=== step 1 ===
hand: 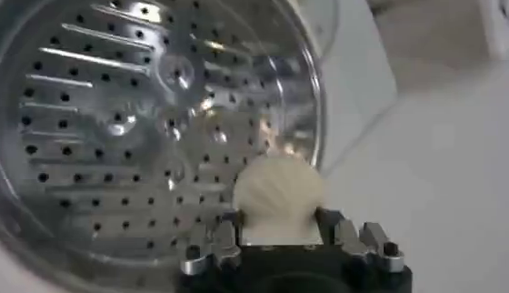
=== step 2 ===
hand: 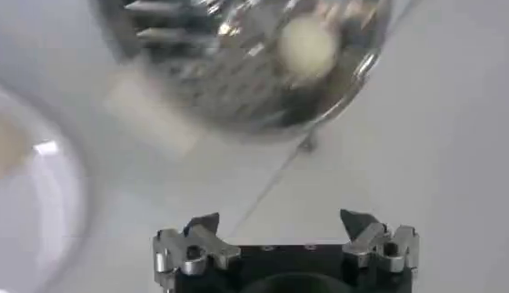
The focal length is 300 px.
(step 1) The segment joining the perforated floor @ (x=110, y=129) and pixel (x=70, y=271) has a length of 123 mm.
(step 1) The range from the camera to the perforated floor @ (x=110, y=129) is 279 mm.
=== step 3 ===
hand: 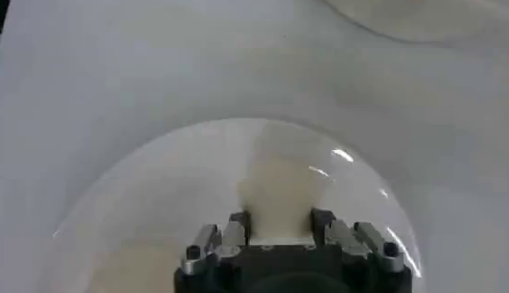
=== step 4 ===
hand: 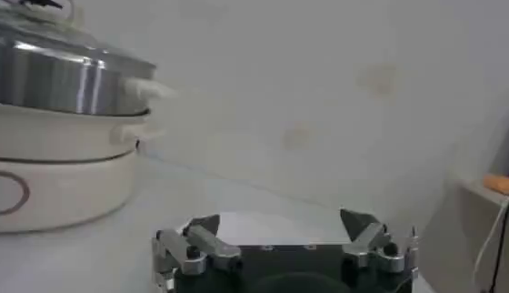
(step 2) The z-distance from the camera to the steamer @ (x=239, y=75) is 336 mm.
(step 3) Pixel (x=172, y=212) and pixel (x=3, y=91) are 160 mm apart.
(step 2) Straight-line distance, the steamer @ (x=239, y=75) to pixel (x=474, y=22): 564 mm.
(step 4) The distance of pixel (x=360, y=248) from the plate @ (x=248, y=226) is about 356 mm.
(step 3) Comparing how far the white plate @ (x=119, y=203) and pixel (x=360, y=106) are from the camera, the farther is pixel (x=360, y=106).
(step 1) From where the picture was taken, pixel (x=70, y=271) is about 216 mm away.
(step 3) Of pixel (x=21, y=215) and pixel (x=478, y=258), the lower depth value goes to pixel (x=21, y=215).
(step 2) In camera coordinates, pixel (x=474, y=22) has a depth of 588 mm.
